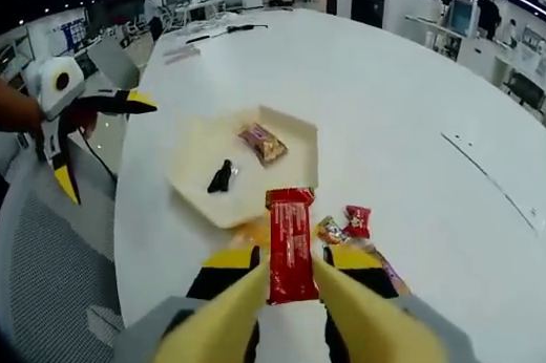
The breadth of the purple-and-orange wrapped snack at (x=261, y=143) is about 3.8 cm.
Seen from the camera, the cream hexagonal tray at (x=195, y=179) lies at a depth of 28.6 cm.
